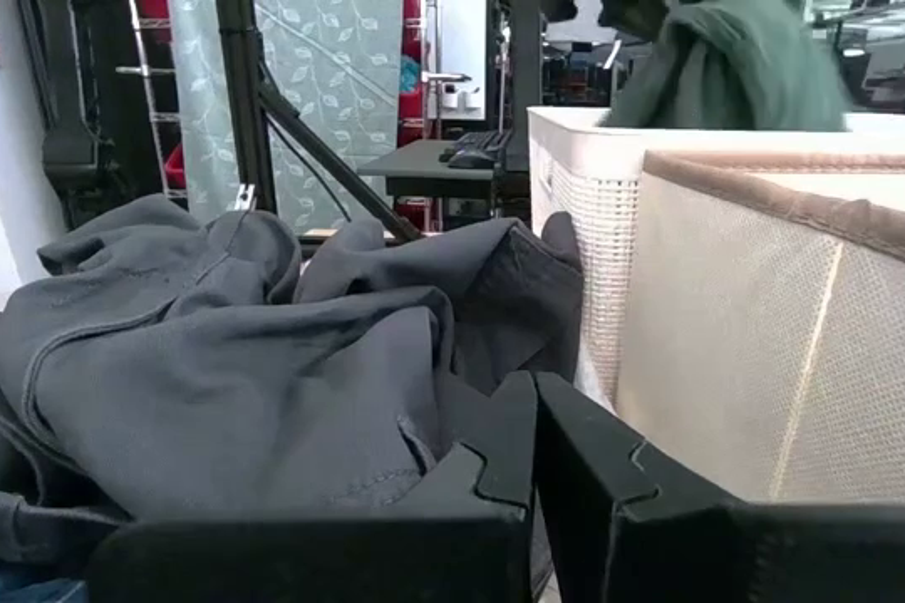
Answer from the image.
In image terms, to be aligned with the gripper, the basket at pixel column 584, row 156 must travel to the left.
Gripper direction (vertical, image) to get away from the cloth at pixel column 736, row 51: down.
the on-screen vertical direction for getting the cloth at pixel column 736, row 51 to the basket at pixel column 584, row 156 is down
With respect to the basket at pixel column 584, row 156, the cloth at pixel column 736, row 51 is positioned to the right in the frame.
